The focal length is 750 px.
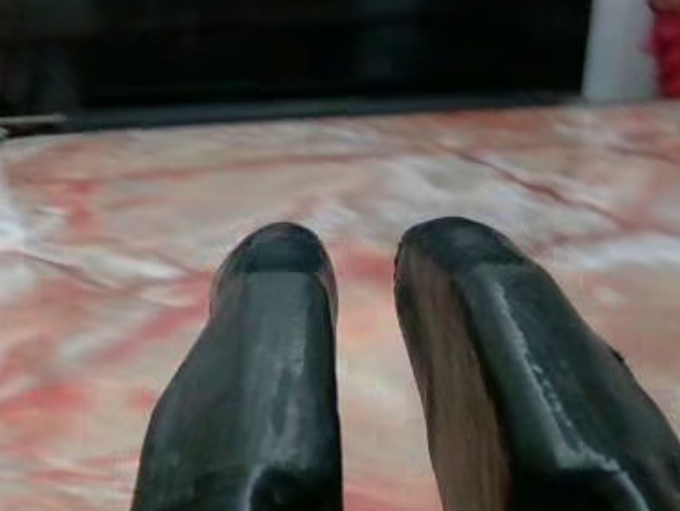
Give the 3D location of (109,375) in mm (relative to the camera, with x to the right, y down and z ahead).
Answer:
(-127, 67, 394)

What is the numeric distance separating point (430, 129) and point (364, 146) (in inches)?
3.82

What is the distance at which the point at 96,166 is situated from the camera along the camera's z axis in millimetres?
750

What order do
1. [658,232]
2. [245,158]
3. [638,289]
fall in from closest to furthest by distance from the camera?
[638,289]
[658,232]
[245,158]

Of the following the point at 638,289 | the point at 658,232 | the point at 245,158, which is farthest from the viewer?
the point at 245,158

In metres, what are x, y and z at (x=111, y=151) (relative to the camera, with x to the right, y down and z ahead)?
(-0.256, -0.116, 0.797)

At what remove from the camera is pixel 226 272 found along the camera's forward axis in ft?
0.289

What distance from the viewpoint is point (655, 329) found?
0.431 meters

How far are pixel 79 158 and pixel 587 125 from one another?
0.568 metres

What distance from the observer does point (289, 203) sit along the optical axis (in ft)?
2.019

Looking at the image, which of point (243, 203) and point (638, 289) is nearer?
point (638, 289)

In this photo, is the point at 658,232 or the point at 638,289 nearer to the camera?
the point at 638,289

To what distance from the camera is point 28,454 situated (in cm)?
33.5

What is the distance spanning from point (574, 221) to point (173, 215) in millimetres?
315

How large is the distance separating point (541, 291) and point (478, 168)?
63.1 cm

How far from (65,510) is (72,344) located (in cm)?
13.7

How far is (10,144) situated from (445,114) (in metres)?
0.522

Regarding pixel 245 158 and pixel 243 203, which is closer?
pixel 243 203

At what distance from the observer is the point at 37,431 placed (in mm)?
352

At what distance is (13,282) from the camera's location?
0.494 m

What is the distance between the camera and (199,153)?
0.782 meters

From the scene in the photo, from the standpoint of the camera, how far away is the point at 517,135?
0.808 meters

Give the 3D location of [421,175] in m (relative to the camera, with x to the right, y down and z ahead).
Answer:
(0.074, -0.073, 0.679)
